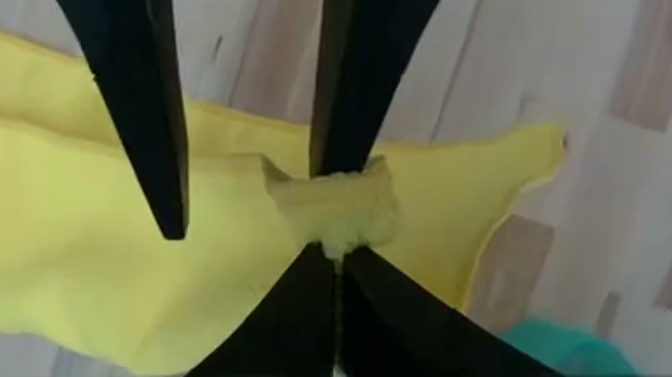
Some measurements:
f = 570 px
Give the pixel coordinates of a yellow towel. (30, 234)
